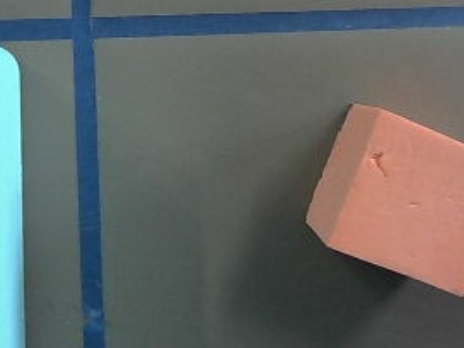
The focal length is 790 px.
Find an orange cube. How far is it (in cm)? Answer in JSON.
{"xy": [406, 198], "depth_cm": 32.7}
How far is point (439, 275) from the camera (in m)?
0.329
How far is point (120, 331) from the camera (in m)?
0.371
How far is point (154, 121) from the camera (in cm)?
37.1
